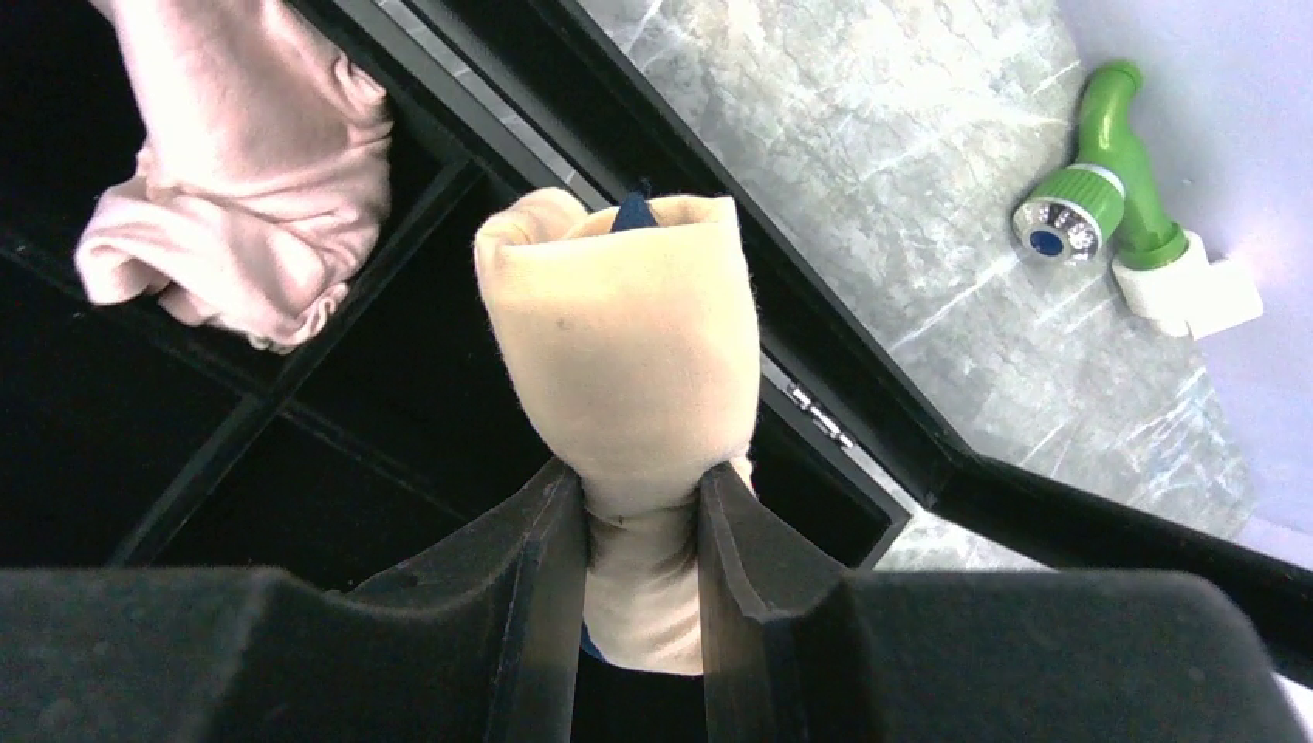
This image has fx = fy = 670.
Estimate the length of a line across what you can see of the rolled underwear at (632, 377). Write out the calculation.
True size ≈ 9.2 cm
Edge pixels: (599, 211), (692, 673)
Apparent size = √((692 - 599)² + (673 - 211)²) = 471 px
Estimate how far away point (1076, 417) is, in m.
0.373
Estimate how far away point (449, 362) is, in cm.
22.1
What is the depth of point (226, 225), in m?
0.145
